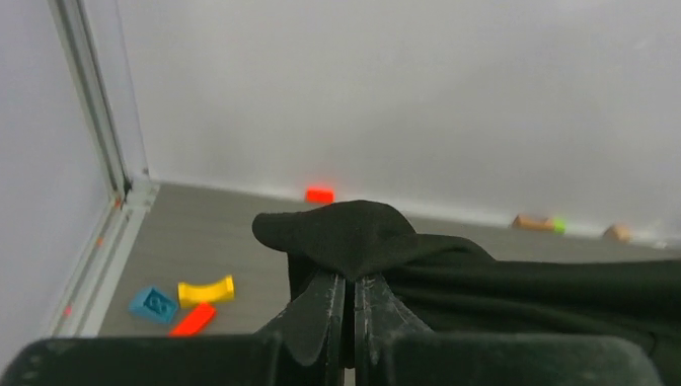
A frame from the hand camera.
(1) What's the depth to the surface at (471,179) in cm?
Solution: 80.9 cm
(2) Next, the distance between the surface at (152,356) and the surface at (624,205). Report lengths in cm.
Solution: 100.5 cm
(3) Depth-wise, the surface at (287,176) or the surface at (10,196): which comes first?
Solution: The surface at (10,196)
(4) Along the viewing direction, how far away is the surface at (152,356) in cm?
Solution: 3.3 cm
(5) At what distance from the camera does the surface at (171,251) appear in cm?
Solution: 69.6 cm
(6) The surface at (624,205) vs the surface at (11,276): is the first one nearer the camera?
Solution: No
